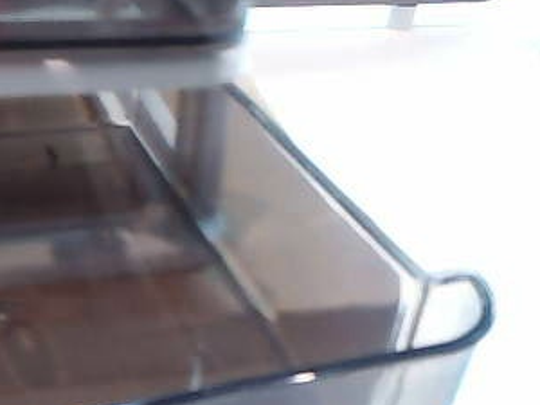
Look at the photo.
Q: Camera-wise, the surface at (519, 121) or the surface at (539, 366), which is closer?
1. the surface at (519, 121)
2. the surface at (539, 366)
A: 2.
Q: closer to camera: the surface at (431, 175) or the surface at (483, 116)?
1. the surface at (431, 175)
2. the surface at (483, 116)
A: 1.
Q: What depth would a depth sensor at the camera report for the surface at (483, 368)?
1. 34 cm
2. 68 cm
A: 1.
